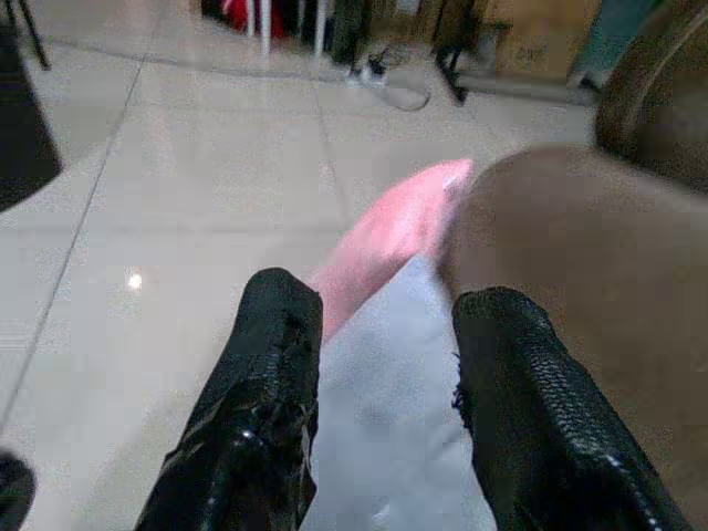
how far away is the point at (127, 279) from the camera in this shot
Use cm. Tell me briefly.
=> About 85.9 cm from the camera.
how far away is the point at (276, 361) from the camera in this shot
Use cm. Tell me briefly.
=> About 6.5 cm from the camera.
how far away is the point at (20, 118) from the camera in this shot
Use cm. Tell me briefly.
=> About 91.5 cm from the camera.
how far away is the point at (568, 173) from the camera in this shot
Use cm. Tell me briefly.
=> About 55.1 cm from the camera.
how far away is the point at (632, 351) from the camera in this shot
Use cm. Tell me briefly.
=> About 35.1 cm from the camera.
